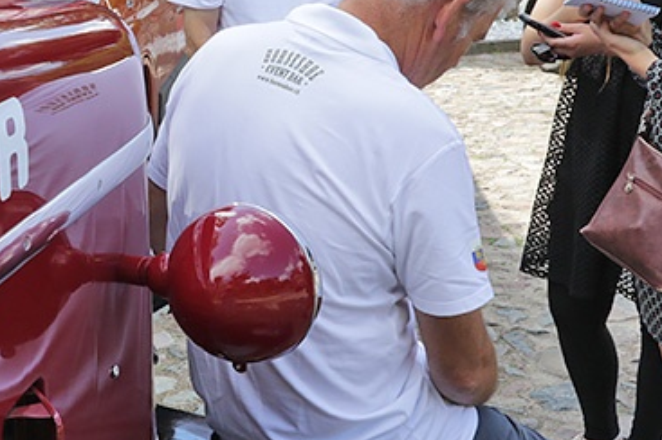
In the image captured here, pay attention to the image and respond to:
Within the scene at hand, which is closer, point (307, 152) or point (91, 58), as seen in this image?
point (91, 58)

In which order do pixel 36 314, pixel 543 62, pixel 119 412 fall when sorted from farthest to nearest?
pixel 543 62 > pixel 119 412 > pixel 36 314

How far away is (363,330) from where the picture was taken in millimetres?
2060

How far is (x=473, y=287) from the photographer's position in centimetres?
199

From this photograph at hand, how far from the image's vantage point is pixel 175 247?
1.58m

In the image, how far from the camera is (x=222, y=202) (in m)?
2.05

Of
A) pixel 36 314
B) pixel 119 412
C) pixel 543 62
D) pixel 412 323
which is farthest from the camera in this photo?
pixel 543 62

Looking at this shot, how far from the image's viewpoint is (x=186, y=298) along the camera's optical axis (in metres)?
1.54

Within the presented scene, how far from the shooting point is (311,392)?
2.07m

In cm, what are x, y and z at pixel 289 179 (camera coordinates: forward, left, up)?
(198, 7, 7)

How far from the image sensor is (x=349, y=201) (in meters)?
1.97

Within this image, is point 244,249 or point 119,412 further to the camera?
point 119,412

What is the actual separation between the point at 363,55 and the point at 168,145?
0.42 metres

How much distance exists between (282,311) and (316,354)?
0.55 meters

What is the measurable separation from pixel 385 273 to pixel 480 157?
5881 mm

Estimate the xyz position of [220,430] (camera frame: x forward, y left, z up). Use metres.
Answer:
(2.22, 0.21, -0.40)

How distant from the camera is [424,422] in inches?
84.3

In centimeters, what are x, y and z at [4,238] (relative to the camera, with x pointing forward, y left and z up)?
(123, 35, -2)

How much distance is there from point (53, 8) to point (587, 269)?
6.64 ft

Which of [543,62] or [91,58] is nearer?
[91,58]

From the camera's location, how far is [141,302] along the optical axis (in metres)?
1.97

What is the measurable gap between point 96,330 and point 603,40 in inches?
62.6

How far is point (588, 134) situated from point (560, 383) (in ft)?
5.06
